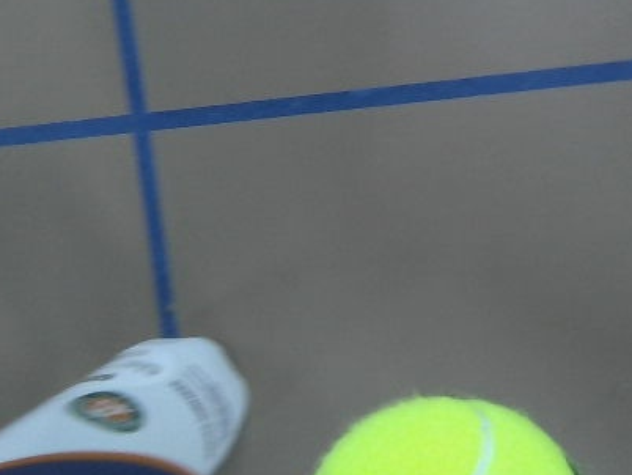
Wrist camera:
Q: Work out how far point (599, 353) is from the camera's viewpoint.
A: Approximately 368 mm.
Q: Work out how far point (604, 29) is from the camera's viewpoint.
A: Approximately 345 mm.
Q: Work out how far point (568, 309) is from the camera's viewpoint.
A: Approximately 368 mm.
